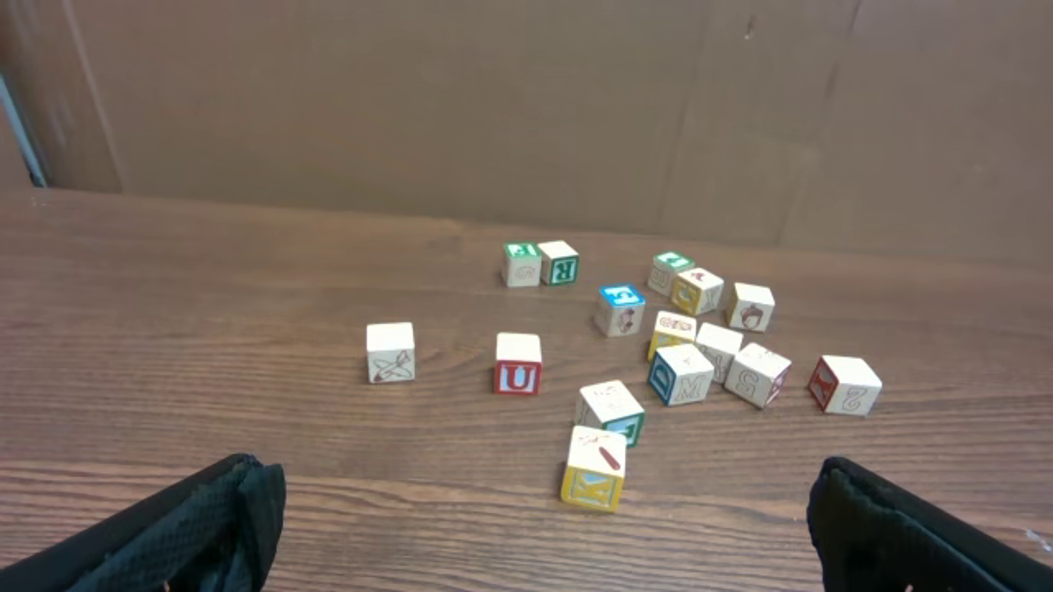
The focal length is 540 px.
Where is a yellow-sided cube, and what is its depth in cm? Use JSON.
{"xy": [594, 469], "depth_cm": 27.1}
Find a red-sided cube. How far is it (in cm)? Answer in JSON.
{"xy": [517, 365], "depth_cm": 34.6}
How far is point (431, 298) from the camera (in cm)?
45.8
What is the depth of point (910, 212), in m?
0.612
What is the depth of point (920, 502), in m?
0.074
